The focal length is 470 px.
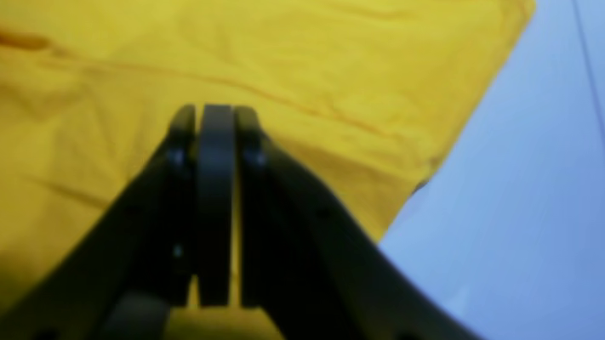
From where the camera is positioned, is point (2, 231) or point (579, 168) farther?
point (579, 168)

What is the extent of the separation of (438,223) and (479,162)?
0.045m

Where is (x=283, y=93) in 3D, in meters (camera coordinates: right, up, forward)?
(-0.010, 0.038, 0.237)

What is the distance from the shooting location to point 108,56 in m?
0.221

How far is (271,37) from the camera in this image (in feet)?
0.837

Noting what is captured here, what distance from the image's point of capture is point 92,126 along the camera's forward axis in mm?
200

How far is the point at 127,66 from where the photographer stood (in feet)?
0.720

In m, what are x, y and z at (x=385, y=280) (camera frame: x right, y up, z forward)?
(0.012, -0.016, 0.070)

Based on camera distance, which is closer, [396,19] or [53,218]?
[53,218]

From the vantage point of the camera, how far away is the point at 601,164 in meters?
0.274

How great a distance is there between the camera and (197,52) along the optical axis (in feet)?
0.779

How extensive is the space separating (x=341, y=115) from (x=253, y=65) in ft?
0.170

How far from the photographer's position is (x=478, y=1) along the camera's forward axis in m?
0.309

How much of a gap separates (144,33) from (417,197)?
0.524 feet

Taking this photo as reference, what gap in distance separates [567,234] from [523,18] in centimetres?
13.8

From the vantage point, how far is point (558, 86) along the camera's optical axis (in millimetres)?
295

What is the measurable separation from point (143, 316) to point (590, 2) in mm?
367

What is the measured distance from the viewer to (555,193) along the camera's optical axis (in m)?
0.256

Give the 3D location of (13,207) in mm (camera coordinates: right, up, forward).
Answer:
(-118, -16, 175)

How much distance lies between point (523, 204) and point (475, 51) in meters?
0.093

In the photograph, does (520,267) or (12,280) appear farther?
(520,267)
